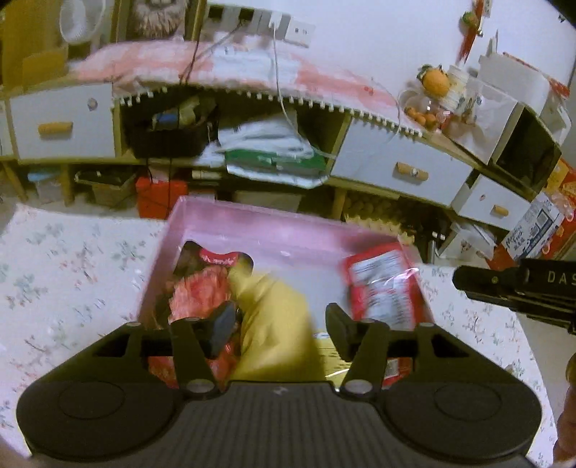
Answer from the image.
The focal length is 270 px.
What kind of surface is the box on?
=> A white floral cloth
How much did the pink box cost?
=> I can't tell the pink box's price from a photo.
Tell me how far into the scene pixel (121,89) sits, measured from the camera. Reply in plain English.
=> Pixel (121,89) is at a depth of 42.7 cm.
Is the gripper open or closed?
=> It's open
